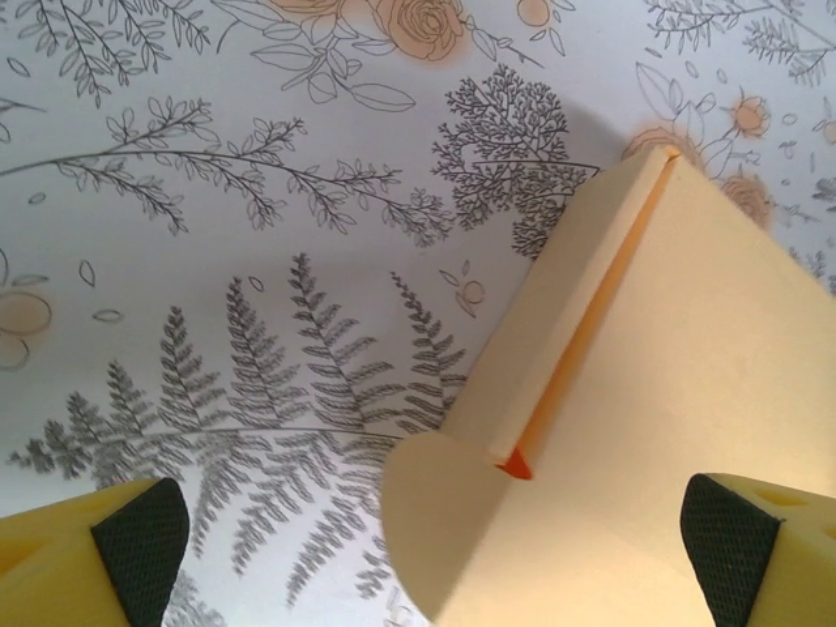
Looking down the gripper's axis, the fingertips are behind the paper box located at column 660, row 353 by 1.9 inches.
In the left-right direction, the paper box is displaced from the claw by 2.4 inches to the right.
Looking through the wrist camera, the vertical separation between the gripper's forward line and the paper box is 0.1 inches up.
